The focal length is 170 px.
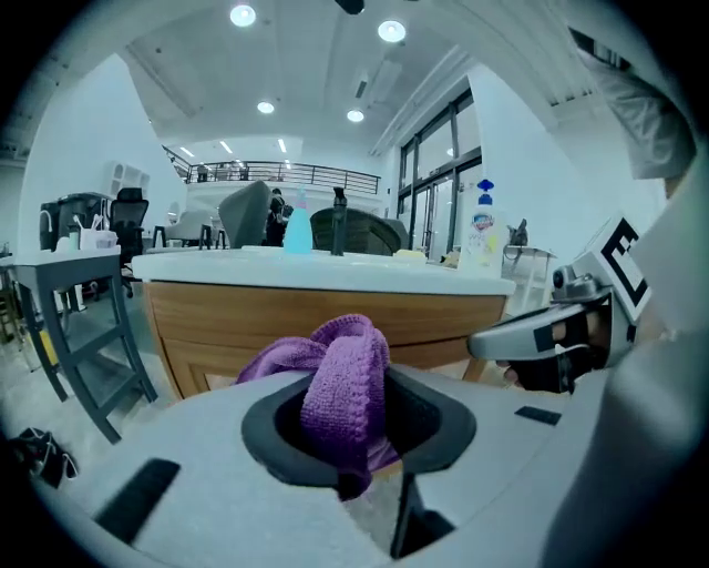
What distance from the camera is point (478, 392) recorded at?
5.3 cm

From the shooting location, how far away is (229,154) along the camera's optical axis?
4.241 metres

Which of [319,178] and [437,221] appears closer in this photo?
[437,221]

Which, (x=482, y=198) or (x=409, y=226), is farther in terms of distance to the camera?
(x=409, y=226)

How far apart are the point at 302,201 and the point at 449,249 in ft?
11.820

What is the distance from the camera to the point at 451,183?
3.128m

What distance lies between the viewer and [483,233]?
10.90 inches

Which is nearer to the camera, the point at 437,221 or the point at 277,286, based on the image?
the point at 277,286

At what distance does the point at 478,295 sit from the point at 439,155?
4825 millimetres

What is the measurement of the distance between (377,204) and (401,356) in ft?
21.023

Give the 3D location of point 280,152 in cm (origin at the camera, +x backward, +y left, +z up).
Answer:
(-470.1, 256.3, 448.2)

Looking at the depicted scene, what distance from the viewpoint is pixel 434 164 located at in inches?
138.66

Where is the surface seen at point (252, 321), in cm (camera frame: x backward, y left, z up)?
(-16.3, 11.1, -4.3)

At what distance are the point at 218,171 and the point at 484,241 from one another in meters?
7.577

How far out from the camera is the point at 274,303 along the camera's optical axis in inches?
6.50

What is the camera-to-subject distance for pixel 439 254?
3579mm

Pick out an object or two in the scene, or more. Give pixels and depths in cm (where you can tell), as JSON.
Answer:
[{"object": "cabinet doors", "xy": [211, 323], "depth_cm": 15.1}, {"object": "purple cloth", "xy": [349, 376]}]

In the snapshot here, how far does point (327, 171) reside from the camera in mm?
5324
